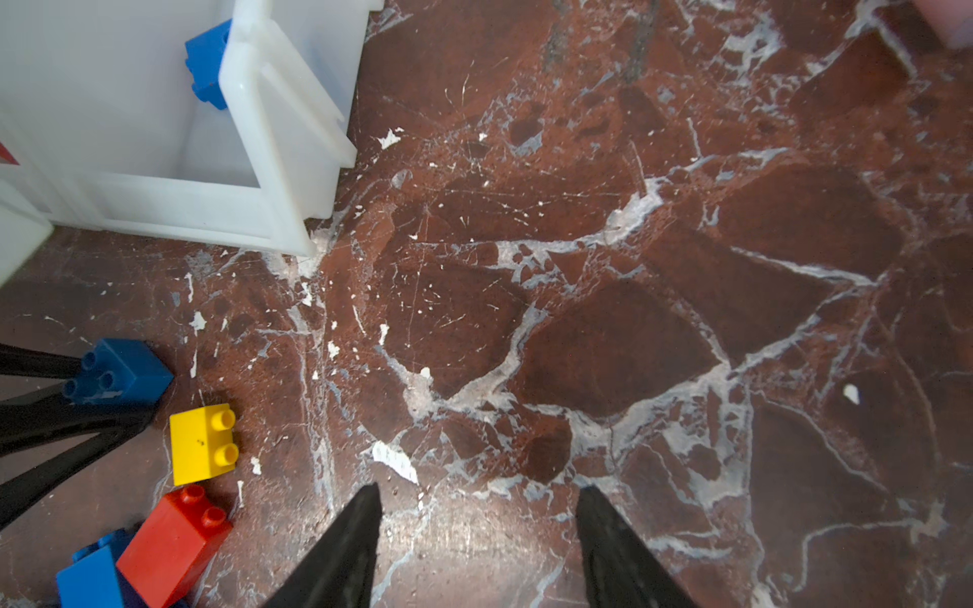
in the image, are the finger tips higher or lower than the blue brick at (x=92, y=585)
Higher.

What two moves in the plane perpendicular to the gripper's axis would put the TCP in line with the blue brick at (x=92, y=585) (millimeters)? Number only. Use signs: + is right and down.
[-185, +98]

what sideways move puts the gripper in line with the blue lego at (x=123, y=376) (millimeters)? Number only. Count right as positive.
-178

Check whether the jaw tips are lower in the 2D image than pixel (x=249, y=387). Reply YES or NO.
YES.

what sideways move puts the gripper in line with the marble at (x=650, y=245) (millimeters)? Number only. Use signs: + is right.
+83

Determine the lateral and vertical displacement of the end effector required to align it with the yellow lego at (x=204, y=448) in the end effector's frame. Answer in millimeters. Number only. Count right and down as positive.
[-133, +44]

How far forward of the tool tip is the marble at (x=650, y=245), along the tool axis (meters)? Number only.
0.097

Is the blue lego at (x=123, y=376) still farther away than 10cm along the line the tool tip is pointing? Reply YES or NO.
NO.

